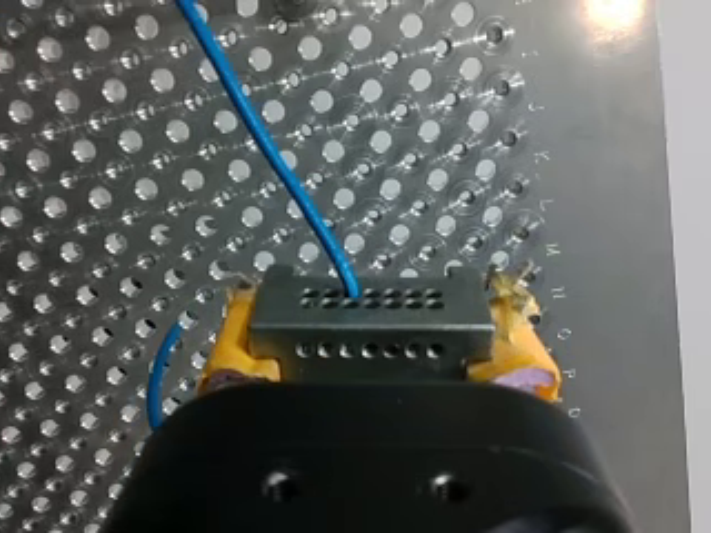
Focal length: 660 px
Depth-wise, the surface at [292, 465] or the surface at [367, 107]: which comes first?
The surface at [292, 465]
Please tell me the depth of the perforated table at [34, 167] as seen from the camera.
About 282 mm
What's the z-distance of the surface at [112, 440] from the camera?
About 321 mm
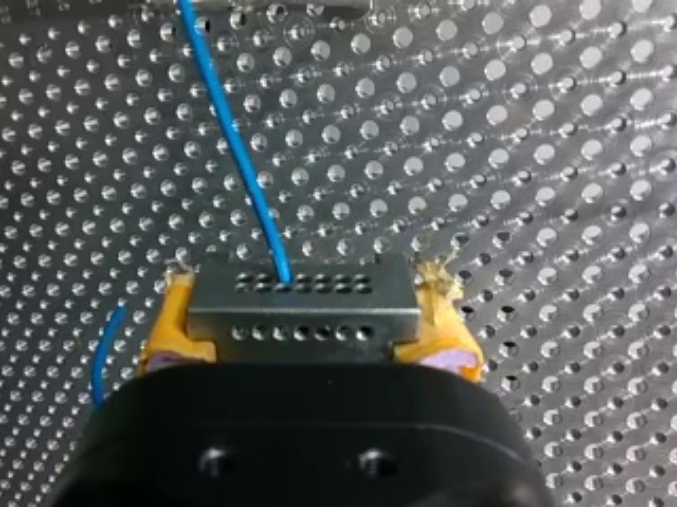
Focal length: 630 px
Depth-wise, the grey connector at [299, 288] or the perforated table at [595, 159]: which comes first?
The grey connector
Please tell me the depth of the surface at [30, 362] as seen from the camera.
About 431 mm
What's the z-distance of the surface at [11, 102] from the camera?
About 365 mm
